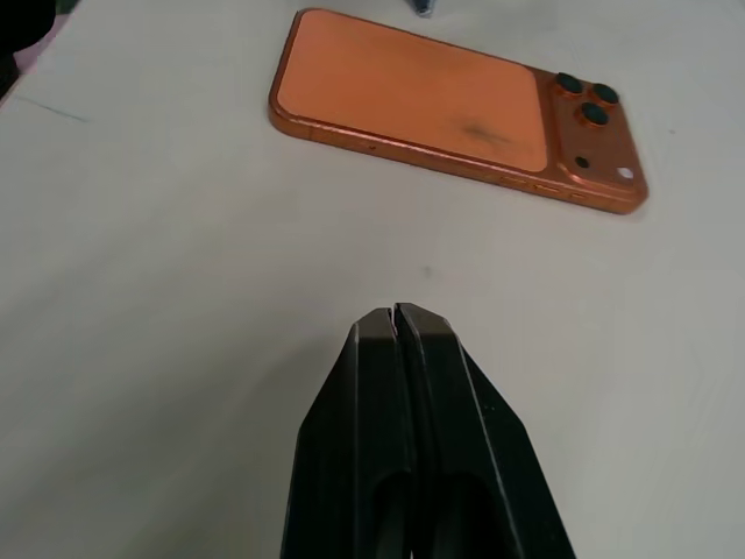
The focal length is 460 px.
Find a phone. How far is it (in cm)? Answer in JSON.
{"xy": [497, 142], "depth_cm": 19.7}
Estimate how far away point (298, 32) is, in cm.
20.1
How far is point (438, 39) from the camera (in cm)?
24.4
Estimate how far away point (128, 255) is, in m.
0.148
